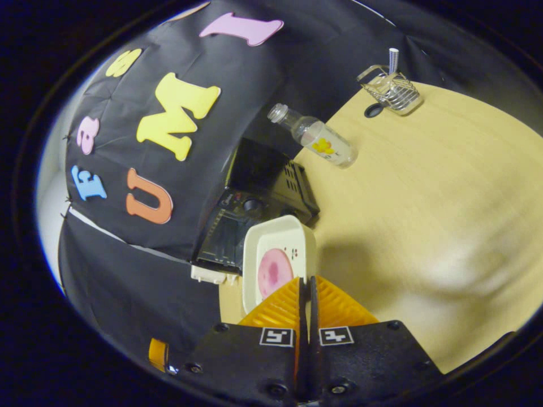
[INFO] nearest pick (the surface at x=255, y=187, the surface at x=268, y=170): surface at x=255, y=187
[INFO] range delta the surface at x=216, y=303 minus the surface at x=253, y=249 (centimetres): 60.0
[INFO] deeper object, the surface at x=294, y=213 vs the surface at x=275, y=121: surface at x=294, y=213
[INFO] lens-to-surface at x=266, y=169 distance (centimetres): 37.2
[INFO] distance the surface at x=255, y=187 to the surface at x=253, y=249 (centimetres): 11.9
